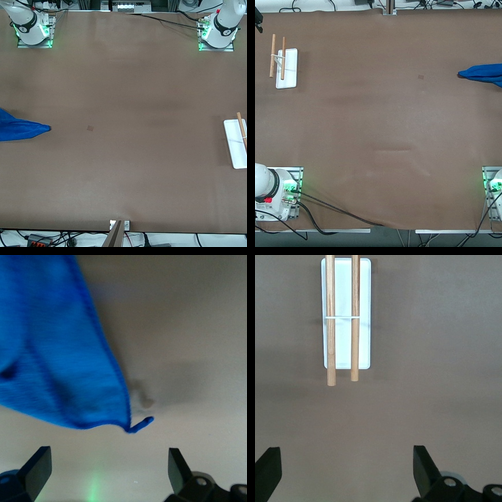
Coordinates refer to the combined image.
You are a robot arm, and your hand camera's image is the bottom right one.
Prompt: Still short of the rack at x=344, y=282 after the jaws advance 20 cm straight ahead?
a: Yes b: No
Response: a: Yes

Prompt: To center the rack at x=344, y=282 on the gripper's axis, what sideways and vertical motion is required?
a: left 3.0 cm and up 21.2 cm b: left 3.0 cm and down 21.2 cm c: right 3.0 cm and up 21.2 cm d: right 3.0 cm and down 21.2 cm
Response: a: left 3.0 cm and up 21.2 cm

